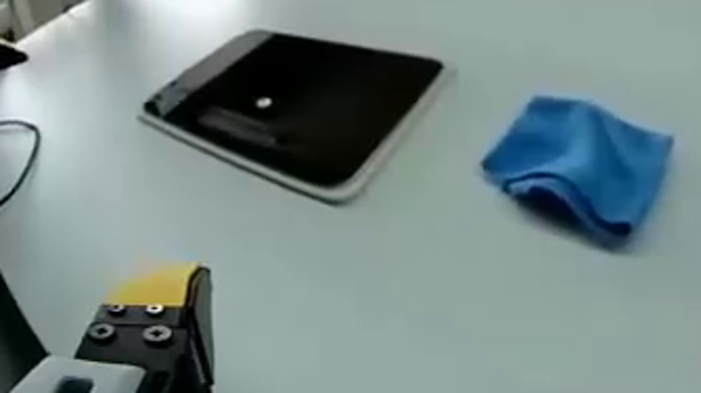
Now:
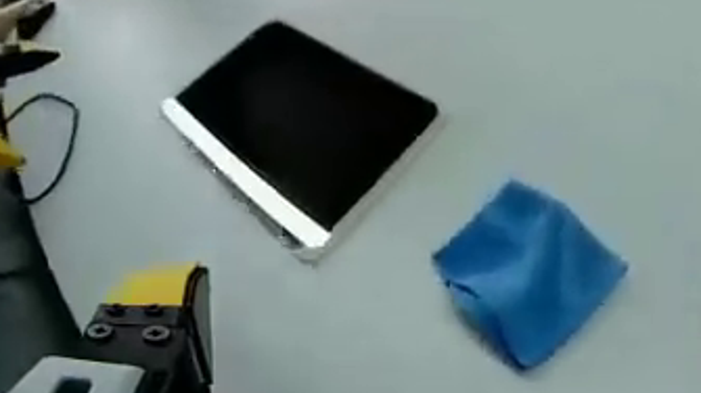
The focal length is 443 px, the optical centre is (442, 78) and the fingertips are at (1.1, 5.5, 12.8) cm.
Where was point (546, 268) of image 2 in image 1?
[602, 148]
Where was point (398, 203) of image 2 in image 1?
[422, 141]
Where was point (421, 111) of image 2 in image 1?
[428, 68]
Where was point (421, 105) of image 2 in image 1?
[427, 64]
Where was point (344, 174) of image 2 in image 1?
[363, 124]
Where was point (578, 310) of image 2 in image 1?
[649, 177]
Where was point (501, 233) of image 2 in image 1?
[540, 136]
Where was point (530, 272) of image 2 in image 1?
[589, 153]
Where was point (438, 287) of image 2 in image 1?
[491, 191]
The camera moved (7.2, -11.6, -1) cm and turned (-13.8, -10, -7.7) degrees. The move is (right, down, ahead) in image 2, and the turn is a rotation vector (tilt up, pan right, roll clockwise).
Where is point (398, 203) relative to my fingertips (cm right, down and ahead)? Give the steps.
In image 1: (422, 141)
Lens distortion: small
Corrected for the turn = (422, 141) rotated by (13.8, 10, 7.7) degrees = (499, 36)
Parallax in y = 36 - 203 = -167 px
Pixels from centre = 36 - 78 = -42 px
Depth = (focal length × move down - pixels from centre × move ahead) / parallax = (443 × (-11.6) - (-42) × (-1)) / (-167) = (-5138.8 - 42) / (-167) = -5180.8 / (-167) = 31.0 cm
Right of the camera ≈ -3.2 cm
Down from the camera ≈ 9.1 cm
Offset = (right, down, depth) - fingertips = (-3.2, 9.1, 31.0) - (1.1, 5.5, 12.8) = (-4.3, 3.6, 18.2) cm
Between the fingers? no
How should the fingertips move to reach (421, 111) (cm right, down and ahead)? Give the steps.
In image 1: (428, 68)
Lens distortion: small
Corrected for the turn = (428, 68) rotated by (13.8, 10, 7.7) degrees = (516, -39)
Parallax in y = -39 - 111 = -150 px
Pixels from centre = -39 - 78 = -117 px
Depth = (focal length × move down - pixels from centre × move ahead) / parallax = (443 × (-11.6) - (-117) × (-1)) / (-150) = (-5138.8 - 117) / (-150) = -5255.8 / (-150) = 35.0 cm
Right of the camera = (x - centre x) × depth / focal length = (421 - 442) × 35.0 / 443 = -1.7 cm
Down from the camera = (y - centre y) × depth / focal length = (111 - 78) × 35.0 / 443 = 2.6 cm
Offset = (right, down, depth) - fingertips = (-1.7, 2.6, 35.0) - (1.1, 5.5, 12.8) = (-2.8, -2.9, 22.2) cm
Between the fingers? no
